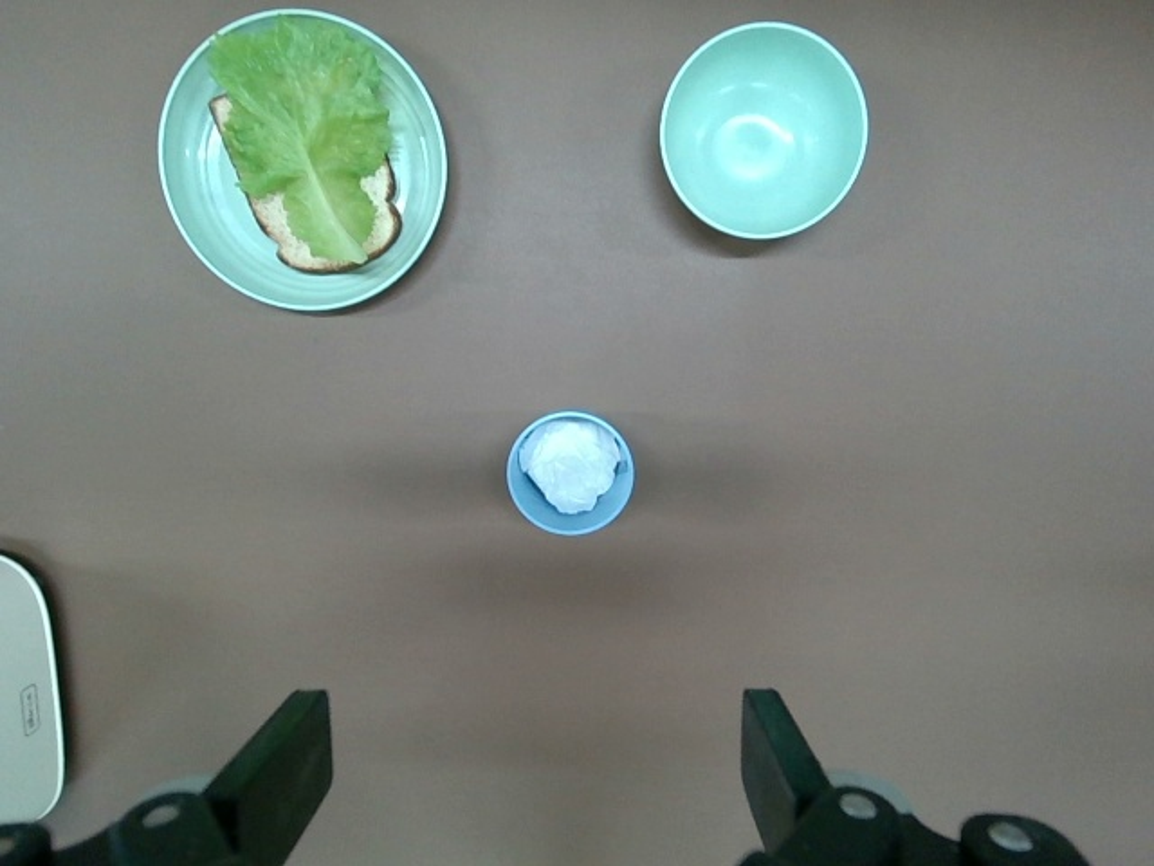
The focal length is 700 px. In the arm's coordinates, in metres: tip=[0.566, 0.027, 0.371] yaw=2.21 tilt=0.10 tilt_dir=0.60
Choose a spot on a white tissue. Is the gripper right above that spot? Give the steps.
White tissue: at (570, 459)
Going straight down, the gripper lands at: (569, 441)
Gap right in the image ~ 0.000 m
Gap up in the image ~ -0.011 m
Image right, in the arm's axes = (cos(yaw), sin(yaw)) = (cos(2.21), sin(2.21)) = (-0.597, 0.803)
Image up, in the arm's axes = (-sin(yaw), cos(yaw)) = (-0.803, -0.597)
Move = gap right * image right + gap up * image up = 0.000 * (-0.597, 0.803) + (-0.011) * (-0.803, -0.597) = (0.009, 0.007) m
Target = tip + move = (0.566, 0.027) + (0.009, 0.007) = (0.575, 0.034) m
Length of the move = sqrt(0.009**2 + 0.007**2) = 0.011 m
Lined up (within 0.02 m)? 0.011 < 0.02, so yes
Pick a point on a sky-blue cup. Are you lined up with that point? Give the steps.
Sky-blue cup: at (531, 500)
Going straight down, the gripper lands at: (569, 441)
Gap right in the image ~ -0.028 m
Gap up in the image ~ -0.041 m
Image right, in the arm's axes = (cos(yaw), sin(yaw)) = (cos(2.21), sin(2.21)) = (-0.597, 0.803)
Image up, in the arm's axes = (-sin(yaw), cos(yaw)) = (-0.803, -0.597)
Move = gap right * image right + gap up * image up = -0.028 * (-0.597, 0.803) + (-0.041) * (-0.803, -0.597) = (0.050, 0.002) m
Target = tip + move = (0.566, 0.027) + (0.050, 0.002) = (0.616, 0.029) m
Length of the move = sqrt(0.050**2 + 0.002**2) = 0.050 m
Lined up (within 0.02 m)? 0.050 >= 0.02, so no
